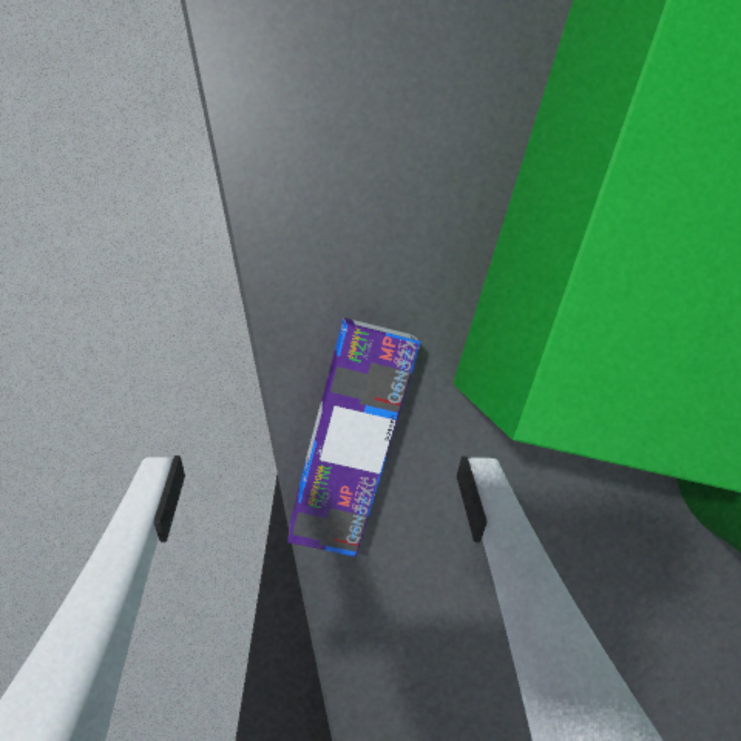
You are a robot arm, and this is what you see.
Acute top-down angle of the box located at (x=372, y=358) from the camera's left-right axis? roughly 74 deg
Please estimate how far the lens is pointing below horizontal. roughly 75 deg
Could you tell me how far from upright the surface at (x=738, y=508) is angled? roughly 0 deg
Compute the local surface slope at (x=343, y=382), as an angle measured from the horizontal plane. roughly 0 deg
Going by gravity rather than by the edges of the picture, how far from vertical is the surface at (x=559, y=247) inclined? roughly 0 deg
